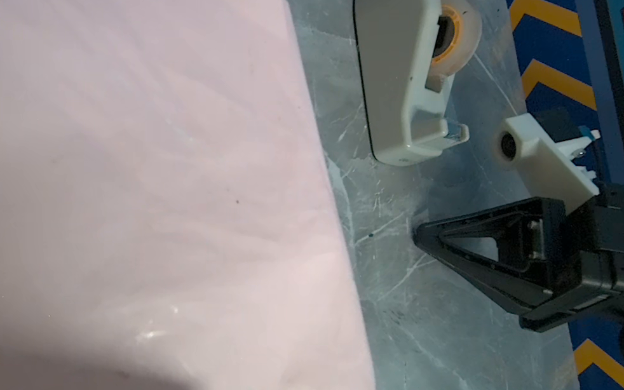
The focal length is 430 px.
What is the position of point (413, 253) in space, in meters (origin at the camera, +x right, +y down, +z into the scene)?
(0.069, 0.040, 0.334)

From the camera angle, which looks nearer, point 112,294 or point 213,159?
point 112,294

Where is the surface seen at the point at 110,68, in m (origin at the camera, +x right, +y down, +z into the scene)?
(-0.045, -0.027, 0.089)

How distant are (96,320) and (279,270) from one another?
52 millimetres

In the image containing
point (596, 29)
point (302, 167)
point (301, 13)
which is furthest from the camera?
point (596, 29)

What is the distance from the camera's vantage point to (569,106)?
607mm

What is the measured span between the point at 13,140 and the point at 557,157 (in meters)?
0.356

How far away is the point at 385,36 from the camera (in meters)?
0.305

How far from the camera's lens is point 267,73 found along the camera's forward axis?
0.434 ft

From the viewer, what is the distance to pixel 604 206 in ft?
0.994

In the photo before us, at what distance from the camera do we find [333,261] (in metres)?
0.135

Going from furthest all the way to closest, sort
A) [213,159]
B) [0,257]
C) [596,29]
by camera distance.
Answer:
1. [596,29]
2. [213,159]
3. [0,257]

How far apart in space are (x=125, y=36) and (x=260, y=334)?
77 mm

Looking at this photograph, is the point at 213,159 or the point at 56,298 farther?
the point at 213,159

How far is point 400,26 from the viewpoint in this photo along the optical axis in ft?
0.984

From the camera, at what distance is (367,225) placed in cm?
29.6

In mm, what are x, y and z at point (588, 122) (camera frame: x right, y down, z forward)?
(311, -78, 597)

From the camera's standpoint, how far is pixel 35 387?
67mm

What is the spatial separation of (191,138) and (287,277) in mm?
45

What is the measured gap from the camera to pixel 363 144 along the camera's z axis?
0.305 meters

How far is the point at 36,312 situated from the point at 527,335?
488 mm

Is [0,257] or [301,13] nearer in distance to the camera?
[0,257]
